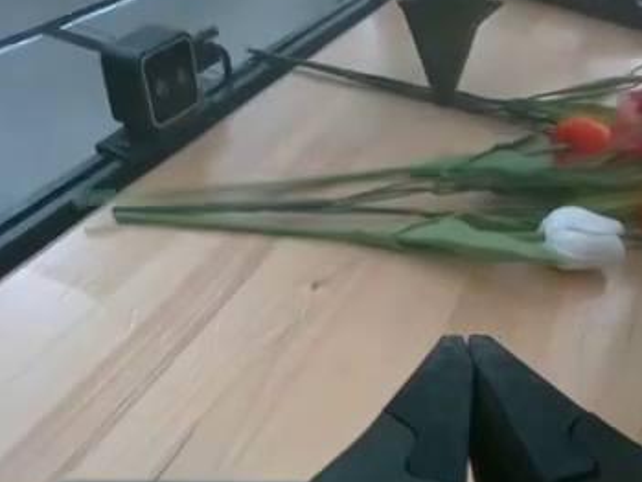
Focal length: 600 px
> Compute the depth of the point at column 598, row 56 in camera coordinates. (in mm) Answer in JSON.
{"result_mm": 509}
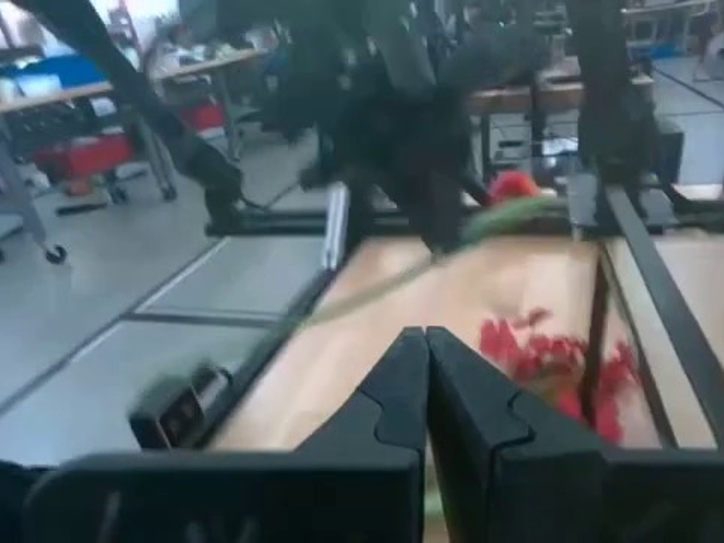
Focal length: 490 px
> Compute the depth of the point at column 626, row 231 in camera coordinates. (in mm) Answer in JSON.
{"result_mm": 230}
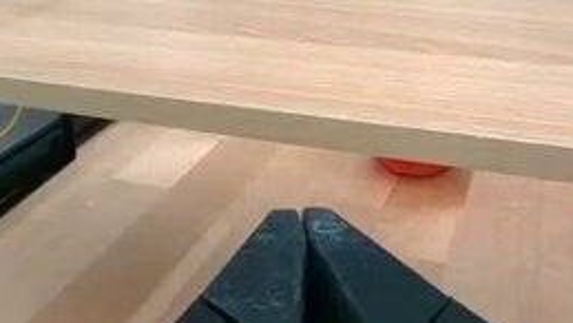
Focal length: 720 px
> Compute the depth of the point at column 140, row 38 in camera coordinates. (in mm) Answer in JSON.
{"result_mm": 316}
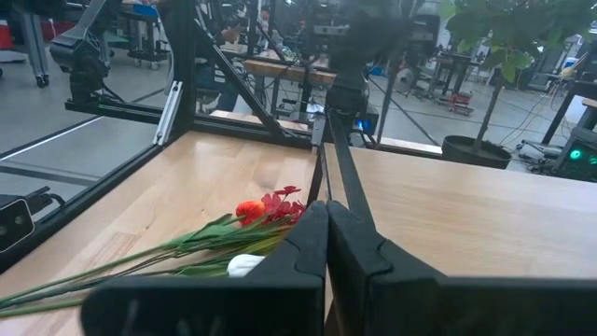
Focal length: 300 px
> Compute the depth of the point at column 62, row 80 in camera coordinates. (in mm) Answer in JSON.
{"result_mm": 3469}
